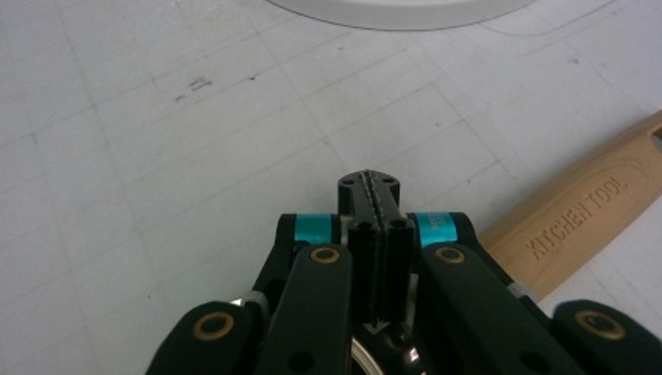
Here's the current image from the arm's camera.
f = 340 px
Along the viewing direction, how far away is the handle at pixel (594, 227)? 10 cm
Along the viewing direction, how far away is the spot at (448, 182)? 12 cm
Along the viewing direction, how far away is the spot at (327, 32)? 14 cm
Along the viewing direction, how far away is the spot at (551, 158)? 12 cm
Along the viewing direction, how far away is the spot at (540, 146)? 12 cm
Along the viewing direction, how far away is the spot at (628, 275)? 10 cm
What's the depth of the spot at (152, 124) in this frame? 13 cm
